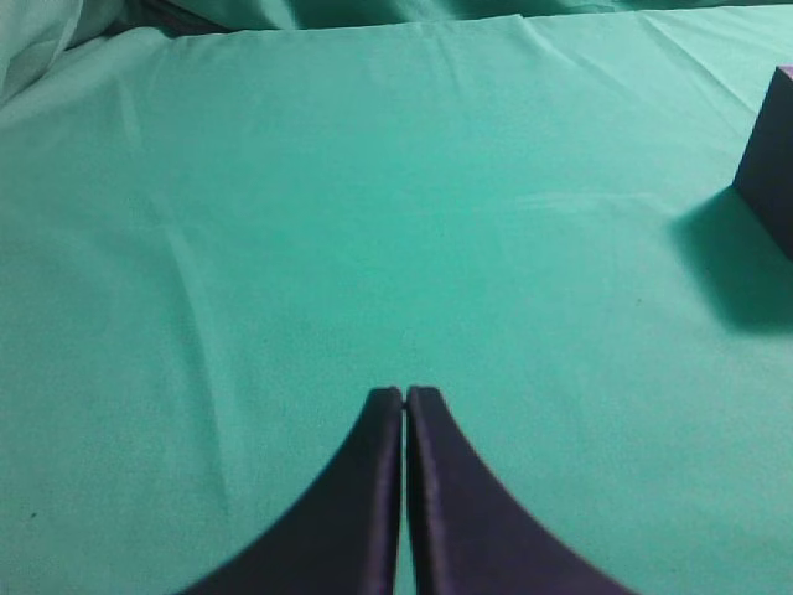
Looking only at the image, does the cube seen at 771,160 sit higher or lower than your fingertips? Higher
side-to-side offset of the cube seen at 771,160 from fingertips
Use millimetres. 212 millimetres right
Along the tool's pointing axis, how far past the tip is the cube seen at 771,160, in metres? Around 0.255 metres
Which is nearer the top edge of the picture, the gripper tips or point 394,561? The gripper tips
